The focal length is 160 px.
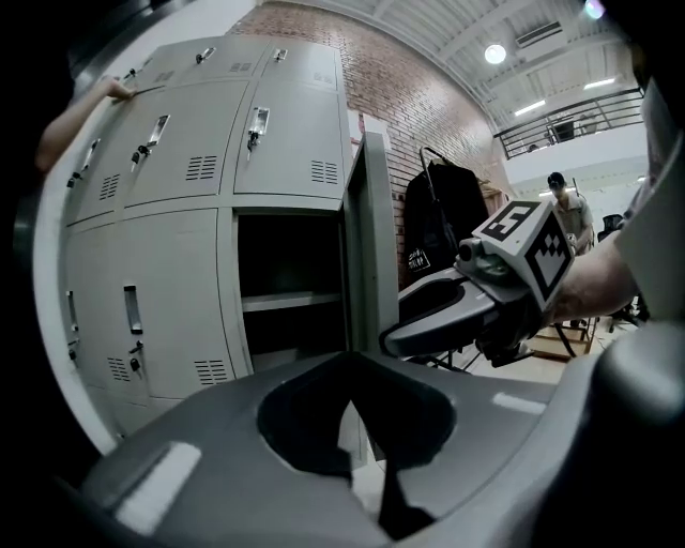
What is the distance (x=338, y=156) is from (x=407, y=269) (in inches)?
30.75

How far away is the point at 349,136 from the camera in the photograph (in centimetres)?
38.5

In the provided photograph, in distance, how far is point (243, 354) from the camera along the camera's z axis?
0.941ft

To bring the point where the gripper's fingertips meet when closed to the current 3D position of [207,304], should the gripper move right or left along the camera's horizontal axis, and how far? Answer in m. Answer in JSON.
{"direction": "left", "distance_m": 0.277}

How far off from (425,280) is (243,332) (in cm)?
34.0

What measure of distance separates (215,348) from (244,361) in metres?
0.066

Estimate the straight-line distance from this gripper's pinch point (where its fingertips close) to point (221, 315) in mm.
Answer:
303

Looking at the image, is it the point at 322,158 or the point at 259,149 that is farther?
the point at 322,158

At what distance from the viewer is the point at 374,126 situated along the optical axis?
857 millimetres

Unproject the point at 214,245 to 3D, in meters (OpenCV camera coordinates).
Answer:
(-0.255, -0.057, 0.269)

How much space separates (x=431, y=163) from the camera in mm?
803

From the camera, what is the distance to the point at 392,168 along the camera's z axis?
0.919 m

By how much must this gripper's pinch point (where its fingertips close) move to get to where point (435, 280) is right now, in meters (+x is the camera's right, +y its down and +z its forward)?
(0.094, -0.046, 0.056)

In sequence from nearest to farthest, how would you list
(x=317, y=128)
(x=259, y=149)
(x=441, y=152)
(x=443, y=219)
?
(x=259, y=149) < (x=317, y=128) < (x=443, y=219) < (x=441, y=152)

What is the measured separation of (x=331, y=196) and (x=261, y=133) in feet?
0.790

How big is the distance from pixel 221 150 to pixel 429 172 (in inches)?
38.88

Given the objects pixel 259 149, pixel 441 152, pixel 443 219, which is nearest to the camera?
pixel 259 149

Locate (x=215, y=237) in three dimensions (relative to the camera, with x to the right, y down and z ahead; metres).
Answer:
(-0.254, -0.075, 0.269)

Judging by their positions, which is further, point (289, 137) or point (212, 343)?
point (289, 137)

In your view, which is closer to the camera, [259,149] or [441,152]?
[259,149]

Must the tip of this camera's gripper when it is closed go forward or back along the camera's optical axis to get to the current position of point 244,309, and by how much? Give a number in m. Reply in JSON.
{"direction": "forward", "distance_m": 0.189}

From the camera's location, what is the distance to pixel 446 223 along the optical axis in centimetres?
68.4

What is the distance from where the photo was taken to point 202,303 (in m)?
0.258

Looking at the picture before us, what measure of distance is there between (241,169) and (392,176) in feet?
3.037

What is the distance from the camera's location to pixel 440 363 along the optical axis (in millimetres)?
867

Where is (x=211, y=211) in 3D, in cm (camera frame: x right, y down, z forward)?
(-26.8, -12.9, 26.3)

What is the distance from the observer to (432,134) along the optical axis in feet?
3.578
